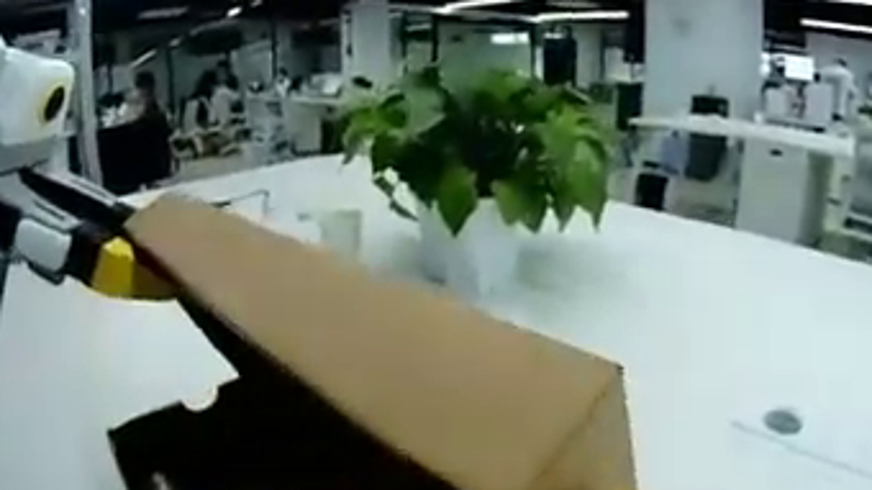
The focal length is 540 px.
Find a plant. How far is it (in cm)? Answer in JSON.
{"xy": [514, 139], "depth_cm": 64.6}
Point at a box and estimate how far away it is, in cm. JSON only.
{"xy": [462, 429], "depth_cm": 10.7}
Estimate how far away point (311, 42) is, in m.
5.998
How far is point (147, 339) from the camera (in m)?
0.574
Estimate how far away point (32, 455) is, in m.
0.350
